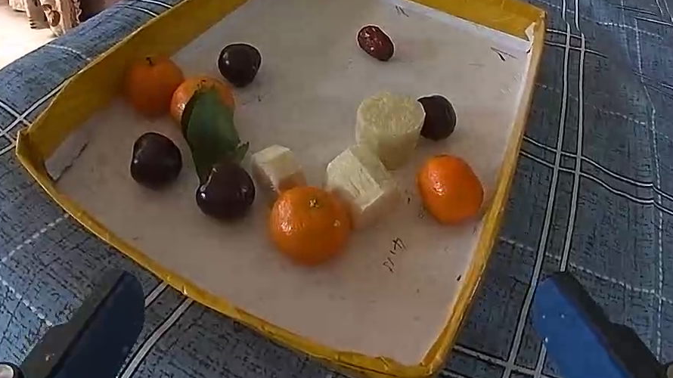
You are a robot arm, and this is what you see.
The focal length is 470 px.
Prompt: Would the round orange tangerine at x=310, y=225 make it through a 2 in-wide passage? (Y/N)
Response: Y

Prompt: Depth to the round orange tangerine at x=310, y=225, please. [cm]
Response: 19.7

